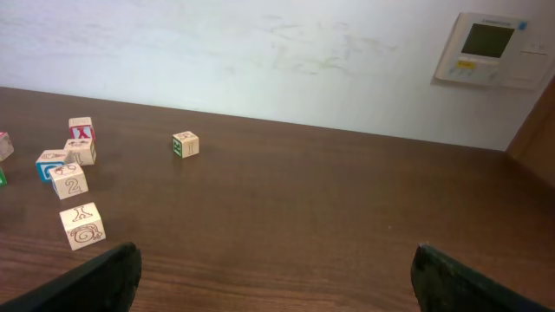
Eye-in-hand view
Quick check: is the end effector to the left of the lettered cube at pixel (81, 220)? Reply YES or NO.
NO
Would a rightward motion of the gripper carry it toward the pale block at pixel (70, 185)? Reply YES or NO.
NO
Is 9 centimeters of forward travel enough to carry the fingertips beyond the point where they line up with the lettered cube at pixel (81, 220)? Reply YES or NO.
NO
